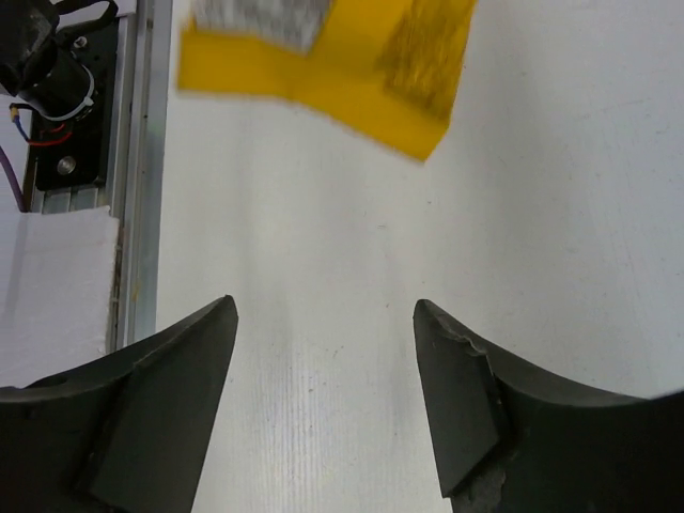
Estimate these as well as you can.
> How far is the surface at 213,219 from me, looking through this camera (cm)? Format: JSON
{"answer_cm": 37.9}
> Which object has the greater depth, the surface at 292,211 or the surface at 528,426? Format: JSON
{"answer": "surface at 292,211"}
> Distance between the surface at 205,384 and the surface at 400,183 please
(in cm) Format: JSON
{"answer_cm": 28.0}
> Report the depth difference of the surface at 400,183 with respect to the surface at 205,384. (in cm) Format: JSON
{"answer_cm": 24.5}
